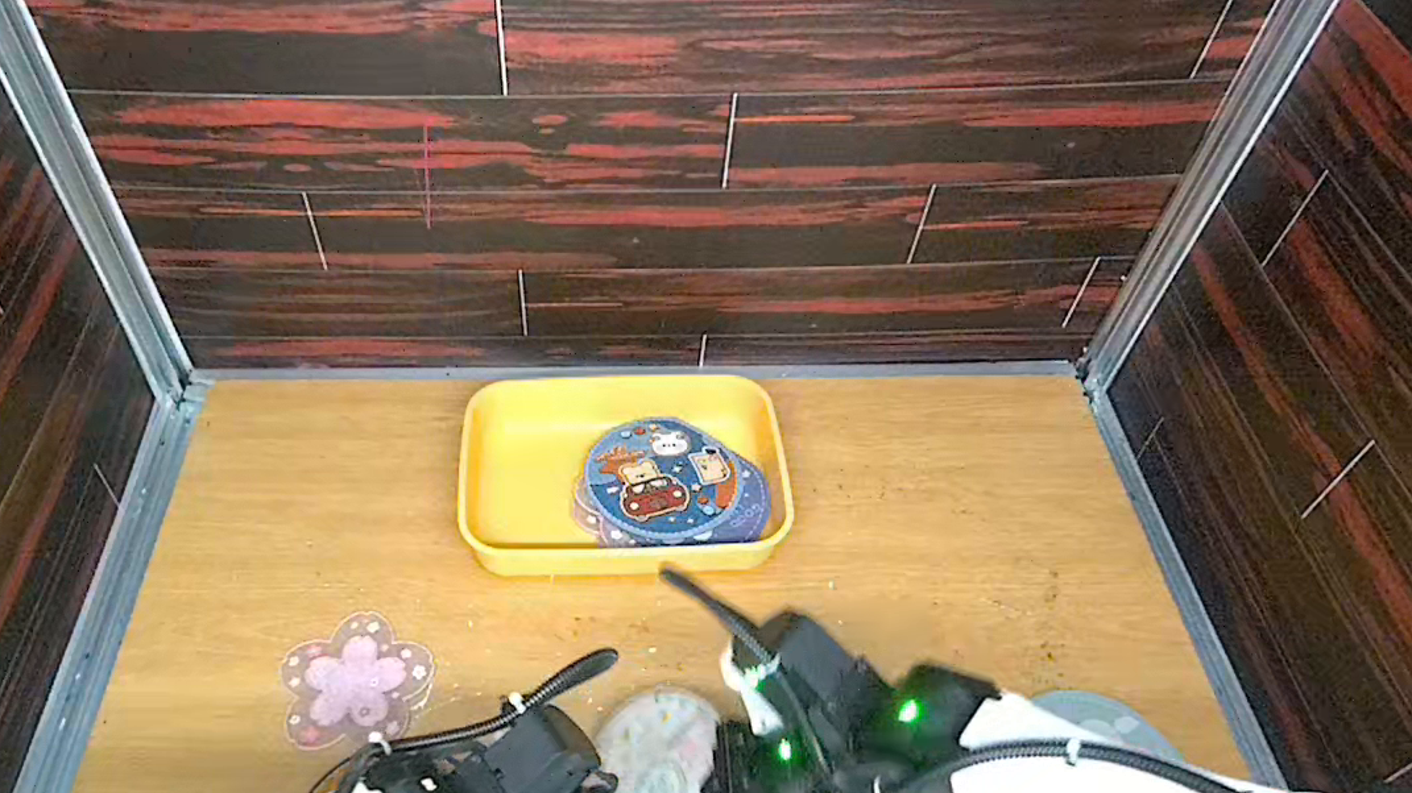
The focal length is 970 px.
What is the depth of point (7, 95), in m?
0.928
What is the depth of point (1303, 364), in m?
0.905
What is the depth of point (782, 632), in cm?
64.9
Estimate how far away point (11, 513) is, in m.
0.926
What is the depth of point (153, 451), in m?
1.202
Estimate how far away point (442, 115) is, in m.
0.960
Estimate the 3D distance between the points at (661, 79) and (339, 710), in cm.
68.6
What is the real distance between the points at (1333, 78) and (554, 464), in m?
0.824
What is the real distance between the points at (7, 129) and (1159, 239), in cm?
120.4
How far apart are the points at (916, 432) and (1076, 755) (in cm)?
67.5
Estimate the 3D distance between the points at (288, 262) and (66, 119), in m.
0.254
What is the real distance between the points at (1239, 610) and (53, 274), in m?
1.276
